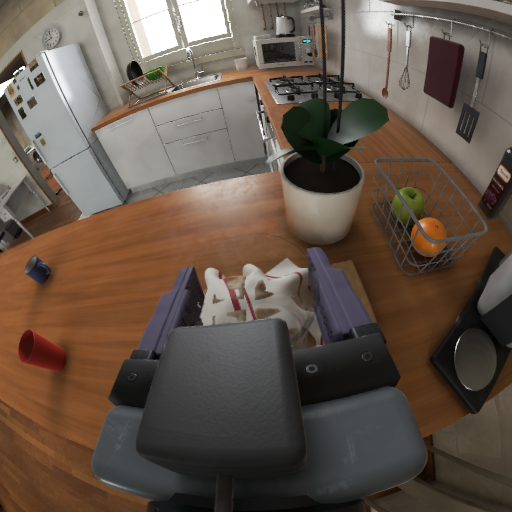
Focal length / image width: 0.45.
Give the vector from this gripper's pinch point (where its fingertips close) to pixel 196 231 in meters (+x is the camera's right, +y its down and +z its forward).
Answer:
(-0.131, -0.068, 0.346)

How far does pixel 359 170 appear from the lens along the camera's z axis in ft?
1.188

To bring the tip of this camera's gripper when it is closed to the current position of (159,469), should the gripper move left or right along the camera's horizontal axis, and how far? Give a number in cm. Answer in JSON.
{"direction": "left", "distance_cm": 2.2}

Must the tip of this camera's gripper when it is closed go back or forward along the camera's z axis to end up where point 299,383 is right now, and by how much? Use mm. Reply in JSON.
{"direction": "back", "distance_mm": 99}

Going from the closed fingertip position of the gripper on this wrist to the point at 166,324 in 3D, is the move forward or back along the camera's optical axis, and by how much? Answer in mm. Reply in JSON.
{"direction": "back", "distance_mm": 53}

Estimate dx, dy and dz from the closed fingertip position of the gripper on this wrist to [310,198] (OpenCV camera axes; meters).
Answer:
(0.086, -0.101, 0.183)

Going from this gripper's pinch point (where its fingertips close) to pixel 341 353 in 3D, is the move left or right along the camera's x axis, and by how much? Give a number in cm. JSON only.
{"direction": "right", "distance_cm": 2.9}

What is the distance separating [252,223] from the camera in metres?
0.493

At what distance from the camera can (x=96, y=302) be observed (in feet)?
1.416

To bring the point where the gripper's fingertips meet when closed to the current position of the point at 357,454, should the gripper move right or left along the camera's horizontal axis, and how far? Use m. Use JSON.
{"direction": "right", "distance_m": 0.026}

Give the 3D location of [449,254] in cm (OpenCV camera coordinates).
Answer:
(41.1, -0.3, 37.2)

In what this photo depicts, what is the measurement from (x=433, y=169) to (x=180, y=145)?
6.591 ft

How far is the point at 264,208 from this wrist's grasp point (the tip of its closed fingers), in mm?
377

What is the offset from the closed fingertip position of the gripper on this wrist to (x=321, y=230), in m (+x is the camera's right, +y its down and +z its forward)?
(0.118, -0.058, 0.238)

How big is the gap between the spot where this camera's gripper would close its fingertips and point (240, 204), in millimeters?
401

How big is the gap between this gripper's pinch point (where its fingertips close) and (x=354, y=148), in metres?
0.233

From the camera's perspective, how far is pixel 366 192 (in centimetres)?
50.4

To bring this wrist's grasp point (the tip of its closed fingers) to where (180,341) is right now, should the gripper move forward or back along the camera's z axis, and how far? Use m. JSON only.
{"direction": "back", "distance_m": 0.106}

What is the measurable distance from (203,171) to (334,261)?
2.140 m

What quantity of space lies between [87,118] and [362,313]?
8.291ft
